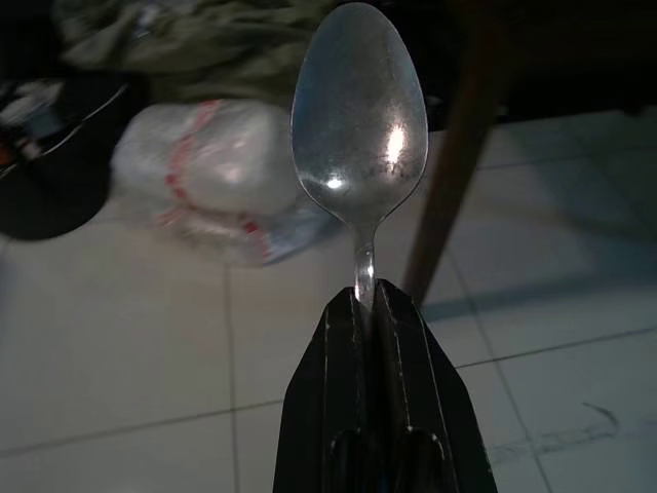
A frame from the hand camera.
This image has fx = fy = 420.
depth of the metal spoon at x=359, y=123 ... 12.4 cm
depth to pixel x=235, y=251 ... 99.3 cm
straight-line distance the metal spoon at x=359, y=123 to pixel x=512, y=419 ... 86.9 cm
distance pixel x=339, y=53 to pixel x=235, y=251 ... 90.2 cm
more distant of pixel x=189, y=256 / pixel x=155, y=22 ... pixel x=189, y=256
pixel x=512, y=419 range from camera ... 82.6 cm
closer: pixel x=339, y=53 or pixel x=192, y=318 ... pixel x=339, y=53
